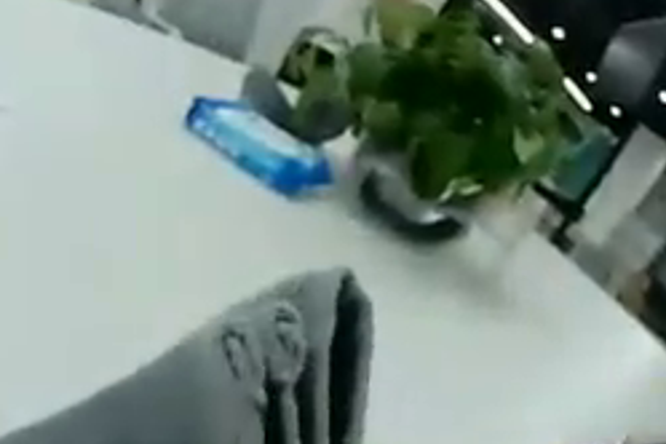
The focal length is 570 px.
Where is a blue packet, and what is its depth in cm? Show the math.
Location: (268, 153)
Edge pixels: (193, 105), (323, 186)
Size in pixels = sqrt((323 - 193)**2 + (186 - 105)**2) = 153 px
Actual size ~ 17.7 cm
Distance = focal length * actual size / size in pixels = 570 * 17.7 / 153 = 65.9 cm
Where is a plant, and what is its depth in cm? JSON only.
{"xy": [474, 116], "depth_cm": 62.7}
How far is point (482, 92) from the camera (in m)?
0.619
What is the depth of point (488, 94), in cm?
61.6
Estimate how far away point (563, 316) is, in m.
0.919
